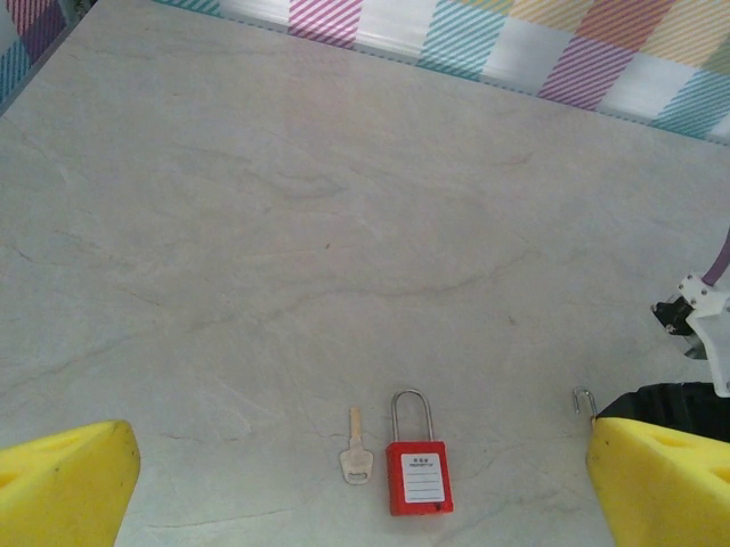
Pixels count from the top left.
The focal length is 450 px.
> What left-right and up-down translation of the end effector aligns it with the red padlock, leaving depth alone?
4.0 centimetres right, 18.2 centimetres down
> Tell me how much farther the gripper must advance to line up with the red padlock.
13.7 centimetres
